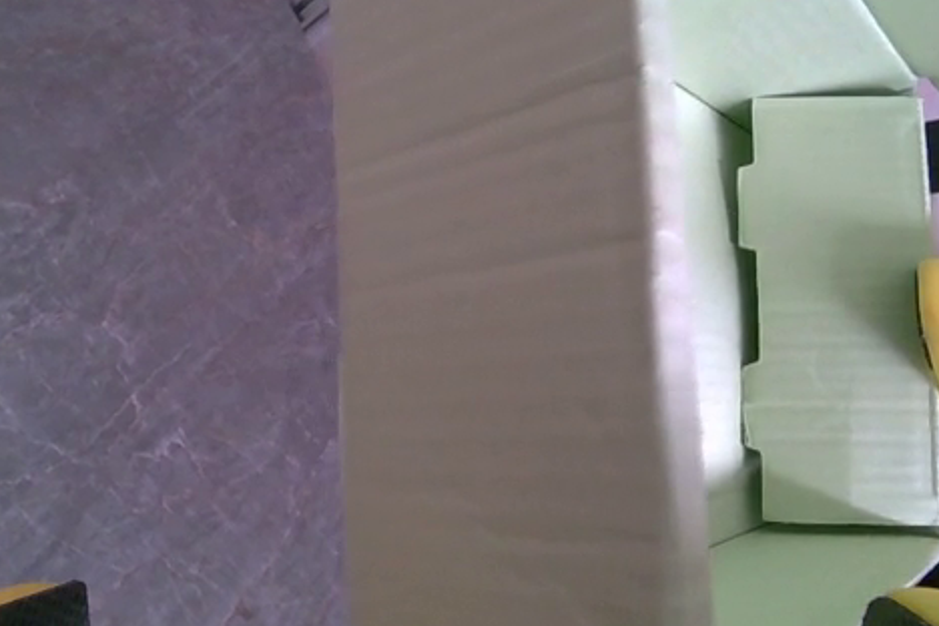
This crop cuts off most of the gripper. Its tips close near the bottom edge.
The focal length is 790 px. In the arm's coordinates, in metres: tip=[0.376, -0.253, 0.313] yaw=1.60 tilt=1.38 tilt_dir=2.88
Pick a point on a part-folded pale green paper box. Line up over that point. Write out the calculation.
Part-folded pale green paper box: at (570, 21)
Spot straight below the gripper: below the image
Error right in the image ≈ -0.043 m
Error up in the image ≈ 0.028 m
Image right, in the arm's axes = (cos(yaw), sin(yaw)) = (cos(1.60), sin(1.60)) = (-0.029, 1.000)
Image up, in the arm's axes = (-sin(yaw), cos(yaw)) = (-1.000, -0.029)
Move = error right · image right + error up · image up = -0.043 · (-0.029, 1.000) + 0.028 · (-1.000, -0.029) = (-0.027, -0.044) m
Goal = tip + move = (0.376, -0.253) + (-0.027, -0.044) = (0.349, -0.297) m
Distance to move = √((-0.027)² + (-0.044)²) = 0.052 m
Lined up already (within 0.02 m)? 0.052 ≥ 0.02, so no
